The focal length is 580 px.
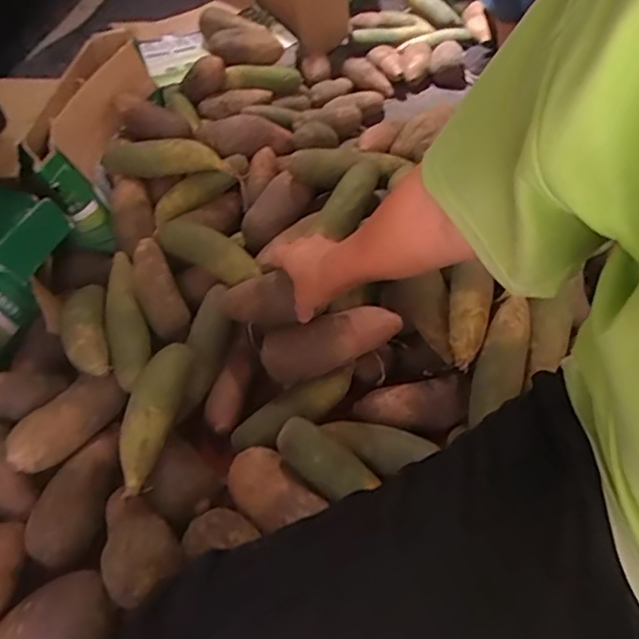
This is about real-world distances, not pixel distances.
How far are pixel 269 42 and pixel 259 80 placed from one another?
13.5cm

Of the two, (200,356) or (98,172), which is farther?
(98,172)

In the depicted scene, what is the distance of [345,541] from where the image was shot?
28.0 centimetres

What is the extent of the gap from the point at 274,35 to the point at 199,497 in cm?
108.4

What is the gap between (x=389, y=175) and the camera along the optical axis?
34.16 inches

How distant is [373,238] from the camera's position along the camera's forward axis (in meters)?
0.498

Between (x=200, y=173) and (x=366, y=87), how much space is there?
23.73 inches

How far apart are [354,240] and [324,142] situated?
53.3 centimetres

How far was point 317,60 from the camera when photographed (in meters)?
1.351

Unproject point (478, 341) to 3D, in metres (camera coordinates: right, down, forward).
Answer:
(0.189, 0.026, 0.695)

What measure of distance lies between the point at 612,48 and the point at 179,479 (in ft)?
1.945

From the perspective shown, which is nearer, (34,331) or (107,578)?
(107,578)

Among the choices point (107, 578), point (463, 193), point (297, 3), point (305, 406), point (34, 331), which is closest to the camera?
point (463, 193)

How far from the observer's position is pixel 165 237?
829 mm

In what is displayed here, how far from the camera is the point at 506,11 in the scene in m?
1.173

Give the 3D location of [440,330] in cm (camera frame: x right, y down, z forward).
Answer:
(15.5, 1.4, 74.6)

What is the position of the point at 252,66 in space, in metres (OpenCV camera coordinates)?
(-0.146, -0.548, 1.223)

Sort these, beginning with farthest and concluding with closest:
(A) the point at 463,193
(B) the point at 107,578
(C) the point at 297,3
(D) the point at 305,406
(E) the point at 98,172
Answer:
(C) the point at 297,3, (E) the point at 98,172, (D) the point at 305,406, (B) the point at 107,578, (A) the point at 463,193

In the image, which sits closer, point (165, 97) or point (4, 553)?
point (4, 553)

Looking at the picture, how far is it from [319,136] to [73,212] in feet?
1.438

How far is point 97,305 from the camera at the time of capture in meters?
0.804

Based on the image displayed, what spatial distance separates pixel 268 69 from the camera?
1247 millimetres

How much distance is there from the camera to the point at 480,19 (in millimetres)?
1515
